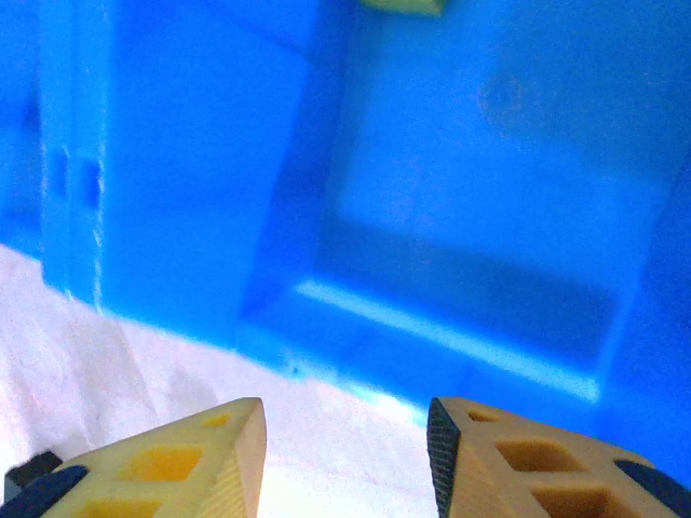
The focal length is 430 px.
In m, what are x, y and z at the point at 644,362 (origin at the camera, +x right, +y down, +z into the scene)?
(0.103, 0.034, 0.142)

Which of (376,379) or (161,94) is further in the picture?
(376,379)

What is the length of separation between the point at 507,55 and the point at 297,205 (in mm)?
98

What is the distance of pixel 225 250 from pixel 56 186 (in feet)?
0.176

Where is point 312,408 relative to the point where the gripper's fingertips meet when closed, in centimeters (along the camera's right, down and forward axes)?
(-1.6, 4.3, 13.2)

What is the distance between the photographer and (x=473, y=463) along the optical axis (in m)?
0.065

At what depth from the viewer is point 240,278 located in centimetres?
15.7

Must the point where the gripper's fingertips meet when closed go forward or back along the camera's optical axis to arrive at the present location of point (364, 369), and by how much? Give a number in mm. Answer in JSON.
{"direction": "forward", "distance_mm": 55}

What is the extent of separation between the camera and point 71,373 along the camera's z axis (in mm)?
311

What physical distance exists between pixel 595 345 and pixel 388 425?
10.0cm

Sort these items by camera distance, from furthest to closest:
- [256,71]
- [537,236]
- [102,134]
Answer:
[537,236] > [256,71] > [102,134]

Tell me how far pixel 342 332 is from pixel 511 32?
0.128 metres

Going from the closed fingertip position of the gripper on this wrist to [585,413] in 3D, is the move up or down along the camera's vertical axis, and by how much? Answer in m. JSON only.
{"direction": "down", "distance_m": 0.021}

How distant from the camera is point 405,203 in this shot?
180mm

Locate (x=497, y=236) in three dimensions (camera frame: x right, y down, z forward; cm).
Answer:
(6.2, -0.9, 16.7)

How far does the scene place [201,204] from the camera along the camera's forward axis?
0.129 metres

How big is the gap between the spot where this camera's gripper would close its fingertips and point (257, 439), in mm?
20

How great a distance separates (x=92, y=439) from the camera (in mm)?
317

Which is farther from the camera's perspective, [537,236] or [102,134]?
[537,236]

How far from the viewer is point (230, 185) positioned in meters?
0.138

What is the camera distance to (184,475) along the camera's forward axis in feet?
0.233

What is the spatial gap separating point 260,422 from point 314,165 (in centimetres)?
11.8

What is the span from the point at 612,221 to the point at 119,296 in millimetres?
162

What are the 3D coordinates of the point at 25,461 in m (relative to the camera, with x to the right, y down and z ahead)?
(-0.247, 0.158, 0.330)

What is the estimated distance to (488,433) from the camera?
7.2 centimetres

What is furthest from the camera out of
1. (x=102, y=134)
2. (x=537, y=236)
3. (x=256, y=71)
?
(x=537, y=236)
